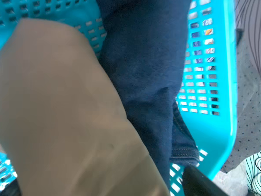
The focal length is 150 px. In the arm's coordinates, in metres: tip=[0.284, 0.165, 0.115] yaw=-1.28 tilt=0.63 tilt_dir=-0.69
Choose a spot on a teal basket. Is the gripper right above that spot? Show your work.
Teal basket: at (225, 68)
Going straight down, the gripper lands at: (69, 119)
Error right in the image ~ 0.154 m
Error up in the image ~ 0.058 m
Image right, in the arm's axes = (cos(yaw), sin(yaw)) = (cos(-1.28), sin(-1.28)) = (0.287, -0.958)
Image up, in the arm's axes = (-sin(yaw), cos(yaw)) = (0.958, 0.287)
Move = error right * image right + error up * image up = 0.154 * (0.287, -0.958) + 0.058 * (0.958, 0.287) = (0.100, -0.131) m
New position = tip + move = (0.284, 0.165) + (0.100, -0.131) = (0.384, 0.034) m
Distance to move = sqrt(0.100**2 + (-0.131)**2) = 0.165 m
Lined up (within 0.02 m)? 0.165 >= 0.02, so no
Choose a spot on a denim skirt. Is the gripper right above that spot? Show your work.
Denim skirt: at (144, 45)
Going straight down, the gripper lands at: (69, 119)
Error right in the image ~ 0.048 m
Error up in the image ~ 0.079 m
Image right, in the arm's axes = (cos(yaw), sin(yaw)) = (cos(-1.28), sin(-1.28)) = (0.287, -0.958)
Image up, in the arm's axes = (-sin(yaw), cos(yaw)) = (0.958, 0.287)
Move = error right * image right + error up * image up = 0.048 * (0.287, -0.958) + 0.079 * (0.958, 0.287) = (0.089, -0.023) m
New position = tip + move = (0.284, 0.165) + (0.089, -0.023) = (0.373, 0.142) m
Distance to move = sqrt(0.089**2 + (-0.023)**2) = 0.092 m
Lined up (within 0.02 m)? 0.092 >= 0.02, so no
